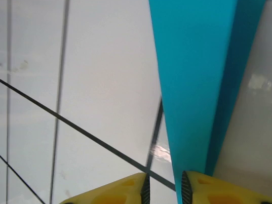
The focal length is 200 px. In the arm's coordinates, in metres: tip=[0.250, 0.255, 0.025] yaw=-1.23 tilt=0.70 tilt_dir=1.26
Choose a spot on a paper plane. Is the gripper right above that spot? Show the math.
Paper plane: pixel (198, 61)
Where the gripper would land: (177, 174)
Gap right in the picture ≈ 0.016 m
Gap up in the picture ≈ 0.054 m
Picture right, in the arm's axes = (cos(yaw), sin(yaw)) = (cos(-1.23), sin(-1.23)) = (0.334, -0.942)
Picture up, in the arm's axes = (-sin(yaw), cos(yaw)) = (0.942, 0.334)
Move = gap right × picture right + gap up × picture up = 0.016 × (0.334, -0.942) + 0.054 × (0.942, 0.334) = (0.056, 0.003) m
Target = tip + move = (0.250, 0.255) + (0.056, 0.003) = (0.306, 0.258) m
Length of the move = √(0.056² + 0.003²) = 0.056 m
Lined up (within 0.02 m)? 0.056 ≥ 0.02, so no
